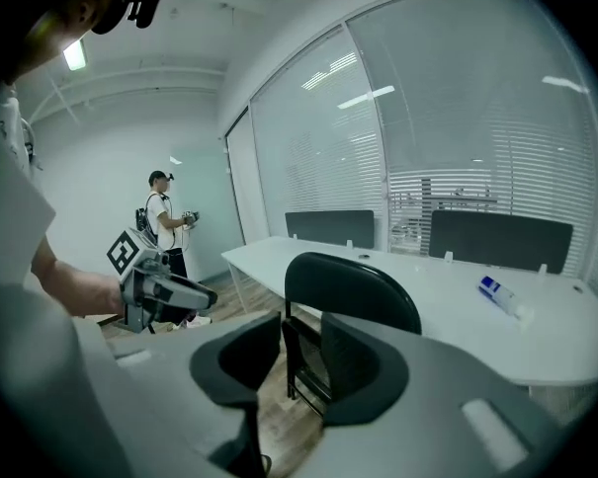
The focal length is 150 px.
3D distance between the spot at pixel 318,166 and the spot at pixel 231,283: 2.14 metres
the spot at pixel 388,154 or the spot at pixel 440,248 farther away: The spot at pixel 388,154
camera range to the spot at pixel 256,183: 1.62 metres
